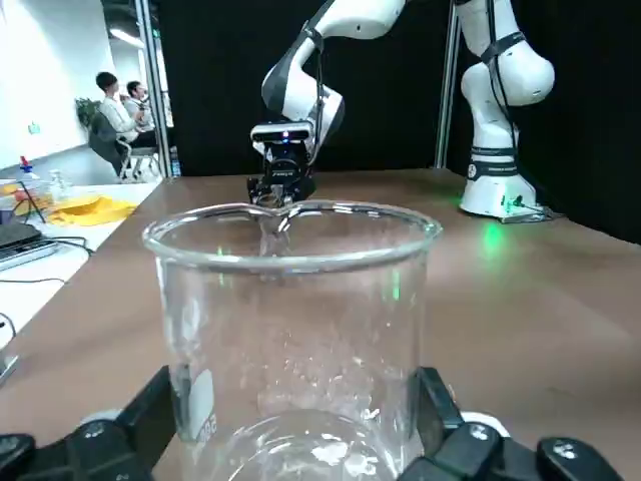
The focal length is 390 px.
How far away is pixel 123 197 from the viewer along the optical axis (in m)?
1.291

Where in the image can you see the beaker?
[292, 331]

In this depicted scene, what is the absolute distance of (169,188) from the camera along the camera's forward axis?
1.402 metres

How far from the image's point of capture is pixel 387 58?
154.8 centimetres

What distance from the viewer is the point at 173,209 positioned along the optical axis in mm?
1153

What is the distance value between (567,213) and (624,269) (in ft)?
1.056

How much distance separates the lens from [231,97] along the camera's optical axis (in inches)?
59.14

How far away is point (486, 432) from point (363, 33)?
93.8 centimetres

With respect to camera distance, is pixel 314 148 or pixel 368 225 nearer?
pixel 368 225

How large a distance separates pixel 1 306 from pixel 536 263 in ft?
3.199

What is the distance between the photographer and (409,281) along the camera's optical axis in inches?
5.83

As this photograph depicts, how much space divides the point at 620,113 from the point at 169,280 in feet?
3.520

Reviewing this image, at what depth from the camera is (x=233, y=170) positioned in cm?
161.3

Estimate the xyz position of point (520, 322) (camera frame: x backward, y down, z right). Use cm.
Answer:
(-57.9, 11.4, 29.7)

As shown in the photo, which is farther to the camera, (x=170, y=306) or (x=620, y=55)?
(x=620, y=55)

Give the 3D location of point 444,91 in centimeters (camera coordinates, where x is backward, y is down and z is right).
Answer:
(-162.4, -64.8, 51.2)

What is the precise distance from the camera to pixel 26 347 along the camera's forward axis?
53.2 centimetres

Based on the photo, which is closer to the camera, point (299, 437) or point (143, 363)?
point (299, 437)
